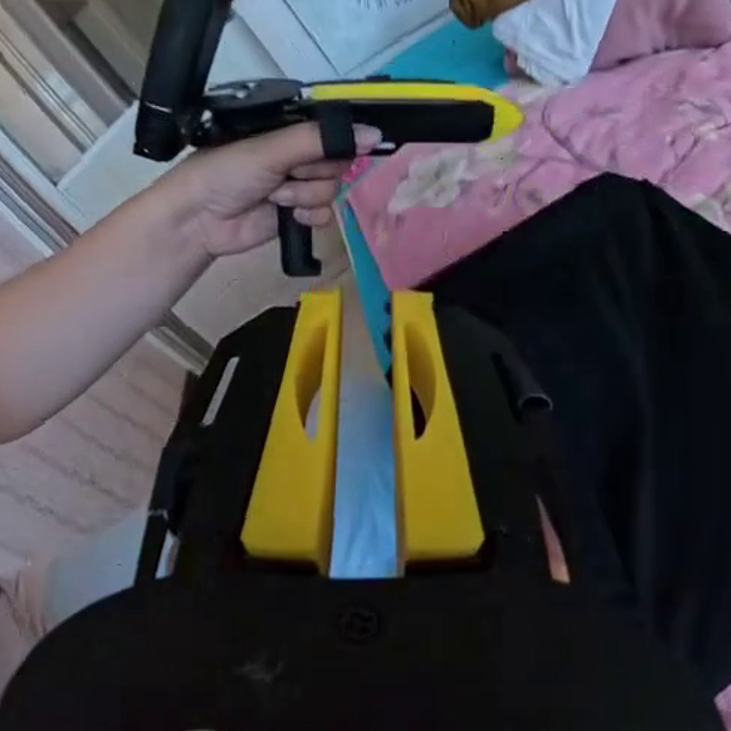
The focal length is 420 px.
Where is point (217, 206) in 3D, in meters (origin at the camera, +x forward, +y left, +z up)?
(0.217, 0.085, 0.088)

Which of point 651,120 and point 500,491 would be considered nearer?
point 500,491

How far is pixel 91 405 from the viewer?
5.142ft

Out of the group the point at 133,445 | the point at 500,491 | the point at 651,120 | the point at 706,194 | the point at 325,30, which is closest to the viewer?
the point at 500,491

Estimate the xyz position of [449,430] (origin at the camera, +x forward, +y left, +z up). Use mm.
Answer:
(80, -16, -13)

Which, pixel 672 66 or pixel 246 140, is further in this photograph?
pixel 672 66

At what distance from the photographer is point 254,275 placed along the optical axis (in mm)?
1920

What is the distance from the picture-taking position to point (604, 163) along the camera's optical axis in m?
0.423

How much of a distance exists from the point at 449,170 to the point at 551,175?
18.9 centimetres

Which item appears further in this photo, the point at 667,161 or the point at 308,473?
the point at 667,161

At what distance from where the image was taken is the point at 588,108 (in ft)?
1.646

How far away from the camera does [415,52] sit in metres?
1.068

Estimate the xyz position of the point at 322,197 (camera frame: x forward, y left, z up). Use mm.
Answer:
(225, 25, 95)

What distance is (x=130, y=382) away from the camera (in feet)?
6.039

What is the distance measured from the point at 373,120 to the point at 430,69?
40.12 inches

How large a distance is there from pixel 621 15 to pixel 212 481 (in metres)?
0.810

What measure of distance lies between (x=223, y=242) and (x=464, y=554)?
23.0 centimetres

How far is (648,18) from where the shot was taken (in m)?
0.417

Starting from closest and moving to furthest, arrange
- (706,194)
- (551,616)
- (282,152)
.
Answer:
(551,616), (282,152), (706,194)

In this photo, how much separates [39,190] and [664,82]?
2225 millimetres

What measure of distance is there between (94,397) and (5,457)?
497mm

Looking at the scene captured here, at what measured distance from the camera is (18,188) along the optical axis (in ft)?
4.606

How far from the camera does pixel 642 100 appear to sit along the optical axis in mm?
442
